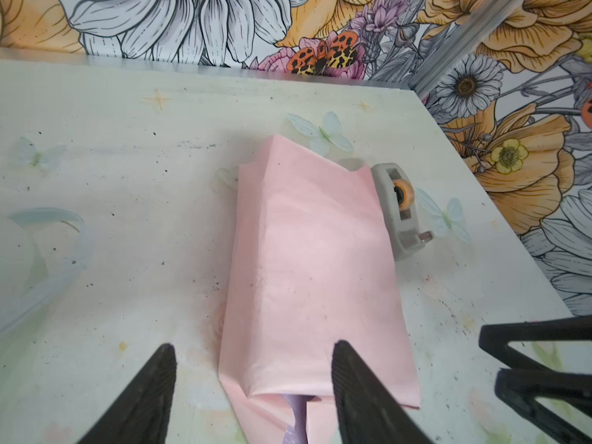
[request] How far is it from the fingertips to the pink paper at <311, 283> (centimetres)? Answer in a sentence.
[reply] The separation between the fingertips and the pink paper at <311, 283> measures 12.5cm.
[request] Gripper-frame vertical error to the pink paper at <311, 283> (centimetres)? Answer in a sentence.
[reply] The gripper's vertical error to the pink paper at <311, 283>, expressed in its own frame, is 5.7cm down.
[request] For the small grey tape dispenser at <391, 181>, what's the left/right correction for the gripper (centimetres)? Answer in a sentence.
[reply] The sideways correction needed to align the end effector with the small grey tape dispenser at <391, 181> is 18.3cm right.
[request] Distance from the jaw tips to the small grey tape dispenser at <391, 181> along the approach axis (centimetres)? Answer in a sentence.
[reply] In the pointing direction, the distance still to close between the jaws and the small grey tape dispenser at <391, 181> is 26.7cm.
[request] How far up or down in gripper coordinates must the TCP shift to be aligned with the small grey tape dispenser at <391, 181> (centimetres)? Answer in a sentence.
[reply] The gripper's vertical error to the small grey tape dispenser at <391, 181>, expressed in its own frame, is 4.3cm down.
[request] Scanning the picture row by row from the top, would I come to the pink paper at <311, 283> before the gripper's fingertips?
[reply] Yes.
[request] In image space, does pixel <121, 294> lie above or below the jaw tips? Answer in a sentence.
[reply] In the image, pixel <121, 294> is above the jaw tips.
